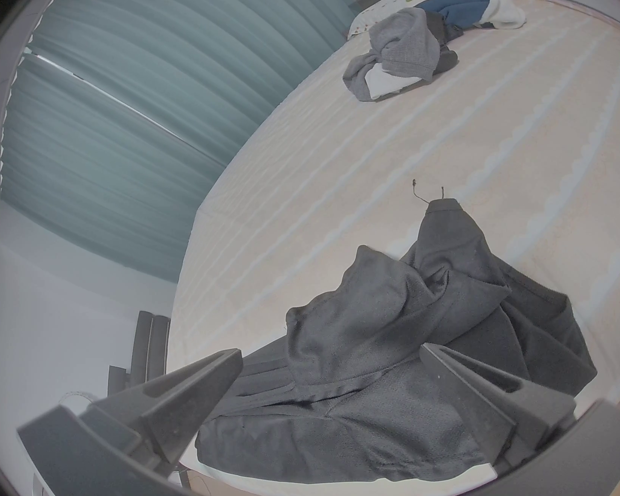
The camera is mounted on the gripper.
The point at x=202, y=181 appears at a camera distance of 59 in.
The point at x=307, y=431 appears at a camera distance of 7 in.
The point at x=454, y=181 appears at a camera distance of 7 in.
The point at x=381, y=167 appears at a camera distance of 10 in.
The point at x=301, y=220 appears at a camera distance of 13 in.
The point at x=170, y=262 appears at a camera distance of 79 in.
